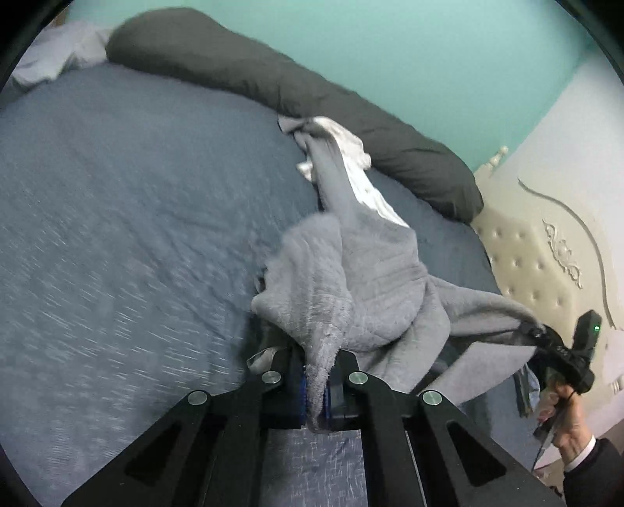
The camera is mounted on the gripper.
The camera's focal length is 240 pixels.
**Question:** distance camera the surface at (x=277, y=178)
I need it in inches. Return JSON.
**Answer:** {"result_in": 17}

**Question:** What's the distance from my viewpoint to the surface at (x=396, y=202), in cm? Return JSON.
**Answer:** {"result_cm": 75}

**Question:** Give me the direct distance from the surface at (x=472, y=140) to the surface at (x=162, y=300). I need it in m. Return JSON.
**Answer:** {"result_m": 1.51}

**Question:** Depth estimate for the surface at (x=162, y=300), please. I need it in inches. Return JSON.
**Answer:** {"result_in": 8}

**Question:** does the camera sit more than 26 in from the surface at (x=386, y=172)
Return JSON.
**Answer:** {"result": true}

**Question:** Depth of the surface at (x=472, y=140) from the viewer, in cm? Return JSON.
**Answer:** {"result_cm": 99}

